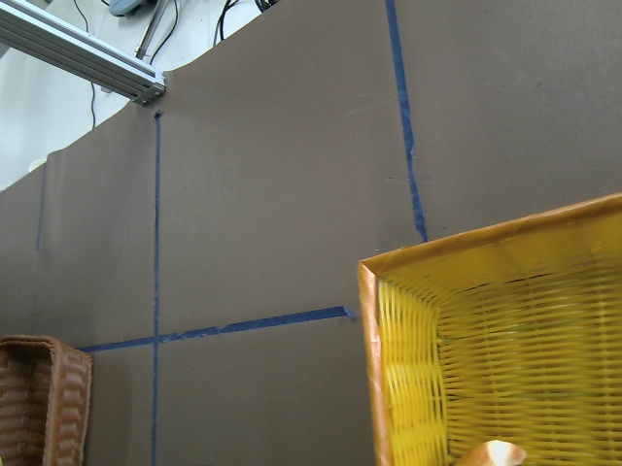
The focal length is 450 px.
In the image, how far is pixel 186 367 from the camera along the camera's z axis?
564mm

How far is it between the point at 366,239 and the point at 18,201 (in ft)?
2.974

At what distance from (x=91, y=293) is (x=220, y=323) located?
0.317m

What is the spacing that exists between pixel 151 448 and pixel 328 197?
1.312 ft

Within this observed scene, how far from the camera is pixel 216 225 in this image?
576mm

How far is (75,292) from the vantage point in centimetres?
77.0

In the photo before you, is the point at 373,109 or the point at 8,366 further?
the point at 8,366

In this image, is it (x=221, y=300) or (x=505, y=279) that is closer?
(x=505, y=279)

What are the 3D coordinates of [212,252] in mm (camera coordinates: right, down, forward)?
(-127, 27, 572)

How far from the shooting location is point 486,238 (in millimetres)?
302

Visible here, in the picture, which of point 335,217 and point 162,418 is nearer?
point 335,217

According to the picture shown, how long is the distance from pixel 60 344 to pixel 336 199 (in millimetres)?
477

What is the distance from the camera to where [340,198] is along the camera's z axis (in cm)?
46.5

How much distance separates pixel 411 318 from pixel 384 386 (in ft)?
0.194

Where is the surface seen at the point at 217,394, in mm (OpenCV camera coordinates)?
(-111, 190, 524)

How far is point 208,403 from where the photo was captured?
1.735 ft

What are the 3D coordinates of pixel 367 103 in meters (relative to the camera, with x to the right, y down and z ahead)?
(0.058, -0.133, 0.465)

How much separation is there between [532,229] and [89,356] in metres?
0.665

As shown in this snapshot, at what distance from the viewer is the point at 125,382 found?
2.083 feet

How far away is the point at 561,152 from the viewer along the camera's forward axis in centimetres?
34.5

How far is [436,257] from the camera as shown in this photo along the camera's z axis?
324 millimetres

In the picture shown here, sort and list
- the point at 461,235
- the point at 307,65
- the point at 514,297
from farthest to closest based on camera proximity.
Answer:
the point at 307,65 → the point at 514,297 → the point at 461,235

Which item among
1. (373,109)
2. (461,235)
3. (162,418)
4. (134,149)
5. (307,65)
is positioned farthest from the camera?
(134,149)
